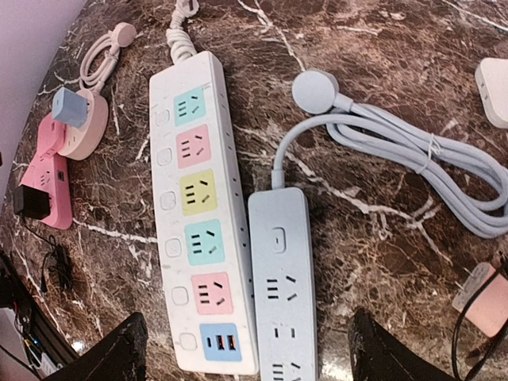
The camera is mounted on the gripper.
- If the photo were rotated 180 degrees, would the long white power strip located at (x=194, y=214) be to the left or right of the pale blue power strip located at (x=282, y=270)?
- Right.
- In image terms, which way, right or left, should the gripper shift to go from the long white power strip located at (x=194, y=214) over to the pale blue power strip located at (x=282, y=270)?
- Right.
